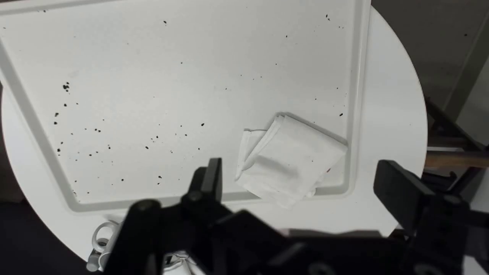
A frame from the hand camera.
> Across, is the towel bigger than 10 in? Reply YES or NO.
NO
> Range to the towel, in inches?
22.3 in
